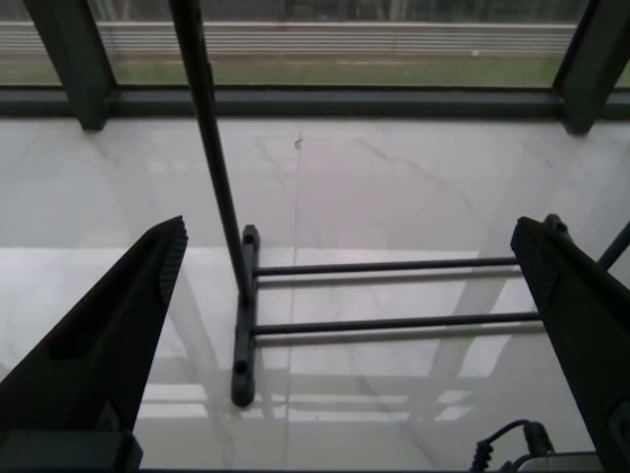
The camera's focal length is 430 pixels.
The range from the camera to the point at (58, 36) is 42.9 in.
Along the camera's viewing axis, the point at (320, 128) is 50.9 in out.
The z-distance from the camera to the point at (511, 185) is 45.0 in.
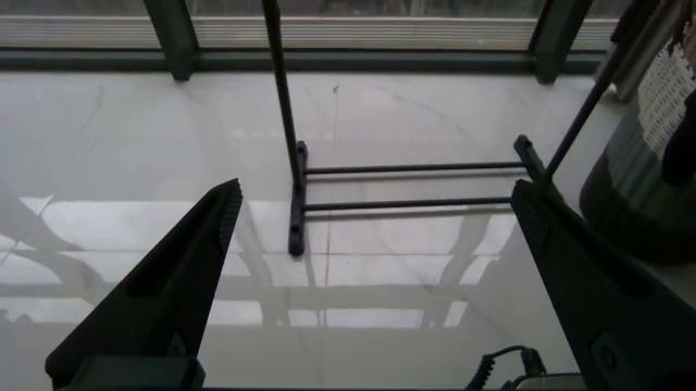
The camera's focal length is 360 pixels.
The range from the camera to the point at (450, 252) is 35.0 in.
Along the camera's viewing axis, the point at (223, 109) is 50.9 in out.
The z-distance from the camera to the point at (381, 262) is 34.2 in.
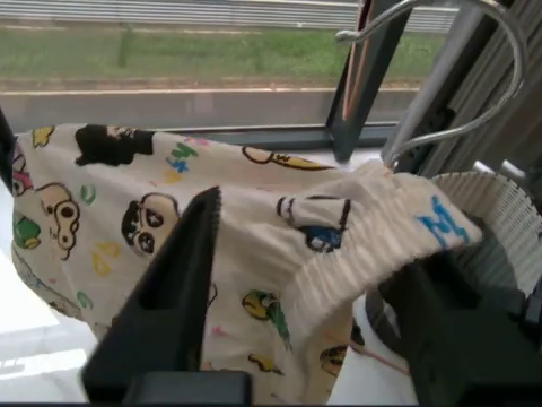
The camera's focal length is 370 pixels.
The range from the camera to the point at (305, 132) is 63.0 in.
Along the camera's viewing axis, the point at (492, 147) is 64.5 in out.
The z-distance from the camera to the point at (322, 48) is 54.3 in.
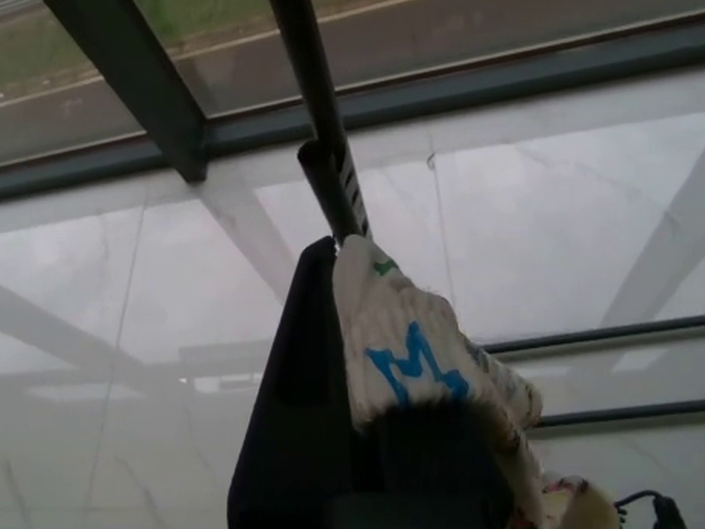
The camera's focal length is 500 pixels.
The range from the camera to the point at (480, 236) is 43.9 in.
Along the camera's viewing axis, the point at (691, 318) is 37.8 in out.
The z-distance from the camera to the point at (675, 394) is 36.9 in.
